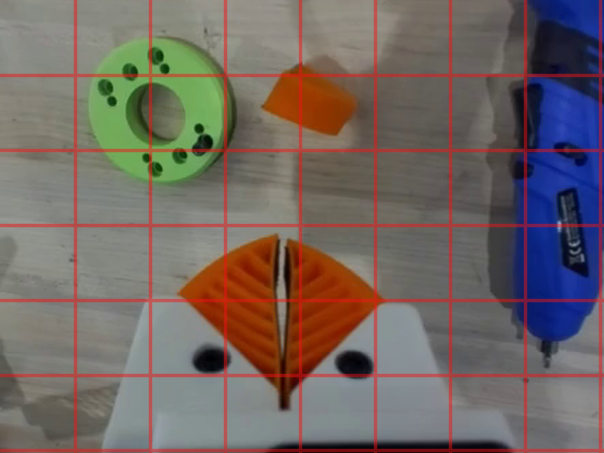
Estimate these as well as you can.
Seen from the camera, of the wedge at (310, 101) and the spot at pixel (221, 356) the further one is the wedge at (310, 101).
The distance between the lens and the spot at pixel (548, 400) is 371 mm.
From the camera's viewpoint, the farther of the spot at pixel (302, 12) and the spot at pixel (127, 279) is the spot at pixel (127, 279).
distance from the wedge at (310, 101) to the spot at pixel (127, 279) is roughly 208 mm
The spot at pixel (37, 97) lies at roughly 317 mm from the camera.
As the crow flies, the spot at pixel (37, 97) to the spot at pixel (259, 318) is 269 mm.
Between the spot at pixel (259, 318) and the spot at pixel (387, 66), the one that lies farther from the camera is the spot at pixel (387, 66).
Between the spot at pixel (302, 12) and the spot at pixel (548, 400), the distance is 315 mm.
